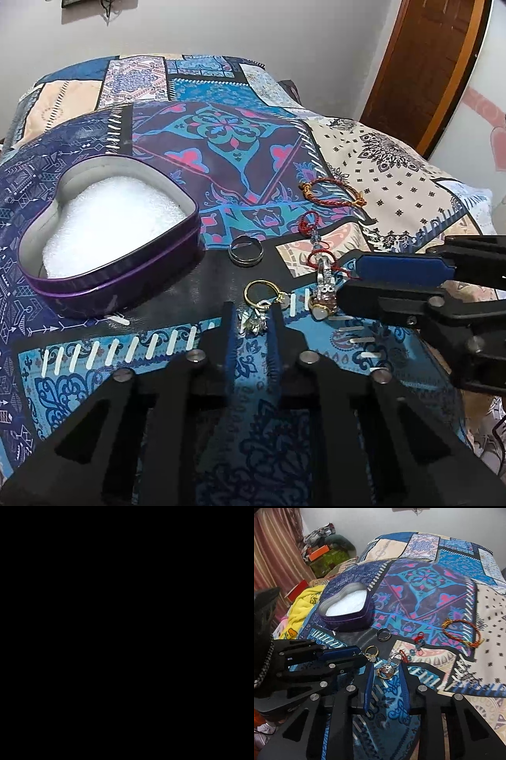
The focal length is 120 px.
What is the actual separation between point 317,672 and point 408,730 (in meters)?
0.11

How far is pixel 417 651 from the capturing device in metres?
0.14

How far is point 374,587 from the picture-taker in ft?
0.79

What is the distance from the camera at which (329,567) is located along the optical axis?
4.244 feet

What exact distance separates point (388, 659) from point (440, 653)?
0.07 m

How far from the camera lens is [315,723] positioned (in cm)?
4.5

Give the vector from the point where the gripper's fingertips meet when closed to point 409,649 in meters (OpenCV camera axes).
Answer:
(0.032, -0.019, 0.019)

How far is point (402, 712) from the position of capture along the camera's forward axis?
98 millimetres

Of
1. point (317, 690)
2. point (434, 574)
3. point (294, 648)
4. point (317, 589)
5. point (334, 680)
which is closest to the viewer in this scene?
point (317, 690)

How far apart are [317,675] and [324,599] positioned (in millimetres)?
230

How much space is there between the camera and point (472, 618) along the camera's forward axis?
15.1 centimetres

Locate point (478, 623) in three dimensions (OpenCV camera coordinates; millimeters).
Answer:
(159, -18, 144)

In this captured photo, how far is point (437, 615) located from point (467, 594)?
0.251 ft

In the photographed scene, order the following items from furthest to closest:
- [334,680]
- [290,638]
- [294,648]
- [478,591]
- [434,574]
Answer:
[290,638]
[434,574]
[478,591]
[294,648]
[334,680]

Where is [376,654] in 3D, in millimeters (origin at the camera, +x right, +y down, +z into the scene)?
(-5, 27, 155)

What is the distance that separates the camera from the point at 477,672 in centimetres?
9.9

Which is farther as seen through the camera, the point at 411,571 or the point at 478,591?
the point at 411,571

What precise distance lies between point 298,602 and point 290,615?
73mm

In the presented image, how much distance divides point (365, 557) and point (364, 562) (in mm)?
71

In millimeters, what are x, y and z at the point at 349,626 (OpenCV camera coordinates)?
(-47, -11, 180)

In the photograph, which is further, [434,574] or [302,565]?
[302,565]

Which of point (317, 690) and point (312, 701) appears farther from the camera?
point (317, 690)

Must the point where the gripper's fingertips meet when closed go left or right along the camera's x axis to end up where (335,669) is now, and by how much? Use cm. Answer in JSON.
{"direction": "left", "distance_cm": 5.2}

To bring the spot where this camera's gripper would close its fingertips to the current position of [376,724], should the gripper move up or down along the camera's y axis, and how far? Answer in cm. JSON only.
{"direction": "down", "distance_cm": 5.1}

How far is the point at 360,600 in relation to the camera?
0.20m

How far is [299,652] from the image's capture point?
123mm

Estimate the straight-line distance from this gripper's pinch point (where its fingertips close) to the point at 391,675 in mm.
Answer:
10
